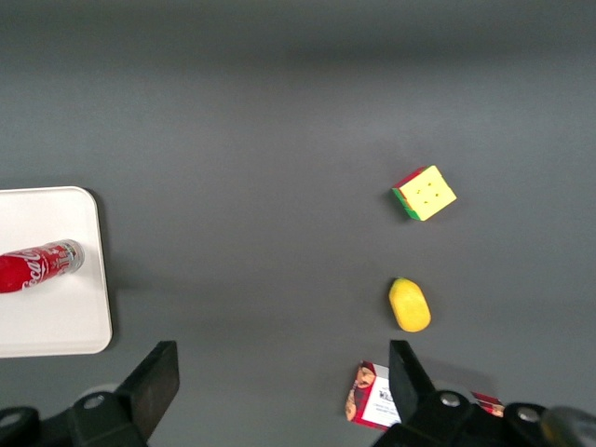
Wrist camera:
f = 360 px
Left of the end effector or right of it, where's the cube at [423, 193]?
right

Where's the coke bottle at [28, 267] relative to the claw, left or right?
left

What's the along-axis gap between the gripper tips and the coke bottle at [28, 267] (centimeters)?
28.9 cm

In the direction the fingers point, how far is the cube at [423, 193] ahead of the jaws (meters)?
0.346 m

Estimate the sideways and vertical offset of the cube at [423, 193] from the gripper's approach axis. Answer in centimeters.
right 17.3 cm and up 5.2 cm

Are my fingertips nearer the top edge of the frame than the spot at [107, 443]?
yes

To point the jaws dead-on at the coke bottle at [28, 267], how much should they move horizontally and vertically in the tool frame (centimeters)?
left 33.7 cm and down 4.0 cm

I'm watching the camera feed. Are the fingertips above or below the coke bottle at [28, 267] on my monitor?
below

